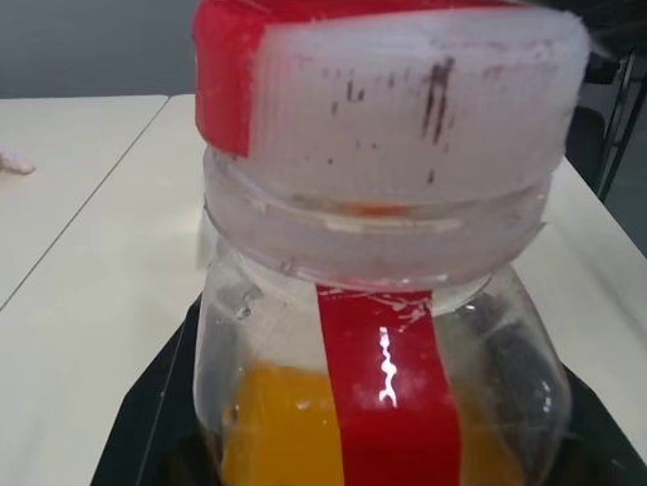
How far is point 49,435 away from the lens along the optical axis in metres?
0.24

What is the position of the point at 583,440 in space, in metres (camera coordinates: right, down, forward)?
(0.034, 0.026, 0.065)

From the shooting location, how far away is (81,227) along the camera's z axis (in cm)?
39.3

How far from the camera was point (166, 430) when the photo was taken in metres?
0.06

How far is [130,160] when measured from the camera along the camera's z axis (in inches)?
19.39

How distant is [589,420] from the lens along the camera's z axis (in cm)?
6.8

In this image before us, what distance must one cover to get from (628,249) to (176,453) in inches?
14.72

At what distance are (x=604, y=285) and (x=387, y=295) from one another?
0.31m

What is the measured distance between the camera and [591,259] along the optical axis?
346mm

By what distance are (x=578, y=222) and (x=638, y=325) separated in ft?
0.36

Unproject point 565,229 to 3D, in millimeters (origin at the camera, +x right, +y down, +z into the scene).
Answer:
(178, -10, 375)

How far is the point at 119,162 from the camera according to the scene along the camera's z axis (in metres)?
0.49

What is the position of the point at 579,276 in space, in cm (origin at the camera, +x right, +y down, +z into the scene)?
(16.6, 2.2, 33.1)

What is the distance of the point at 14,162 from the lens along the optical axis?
487 mm

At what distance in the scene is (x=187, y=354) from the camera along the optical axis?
0.229ft
